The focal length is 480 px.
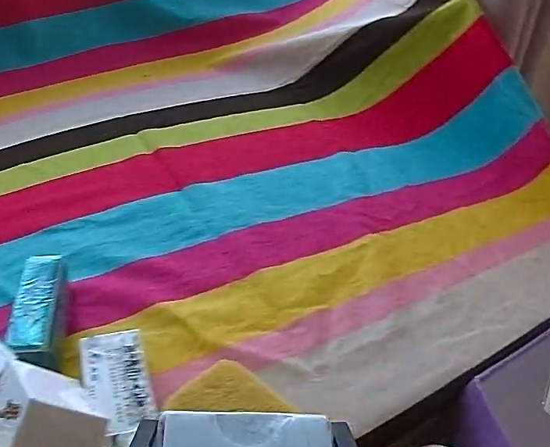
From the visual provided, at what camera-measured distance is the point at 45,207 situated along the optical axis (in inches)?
13.72

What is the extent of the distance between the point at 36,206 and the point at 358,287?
0.25 m

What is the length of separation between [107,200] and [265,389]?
0.21m

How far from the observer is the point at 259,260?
325 millimetres

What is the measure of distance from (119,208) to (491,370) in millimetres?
285

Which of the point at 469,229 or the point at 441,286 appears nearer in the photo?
the point at 441,286

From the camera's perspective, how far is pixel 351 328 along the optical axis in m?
0.29

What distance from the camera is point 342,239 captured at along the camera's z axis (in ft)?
1.16

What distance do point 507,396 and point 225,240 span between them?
0.22m

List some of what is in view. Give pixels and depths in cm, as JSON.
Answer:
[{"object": "striped cloth", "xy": [170, 174], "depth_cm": 39.5}, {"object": "purple box", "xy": [522, 392], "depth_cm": 26.6}]

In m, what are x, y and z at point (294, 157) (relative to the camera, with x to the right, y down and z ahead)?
(0.018, -0.060, 0.437)

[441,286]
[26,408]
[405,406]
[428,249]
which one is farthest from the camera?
[428,249]

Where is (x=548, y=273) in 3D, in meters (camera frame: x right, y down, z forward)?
(0.230, 0.033, 0.358)

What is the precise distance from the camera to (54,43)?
0.54m

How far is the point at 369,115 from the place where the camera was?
51.9cm

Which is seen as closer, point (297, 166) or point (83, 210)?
point (83, 210)

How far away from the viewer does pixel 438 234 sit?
374mm

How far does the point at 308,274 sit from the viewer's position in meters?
0.32
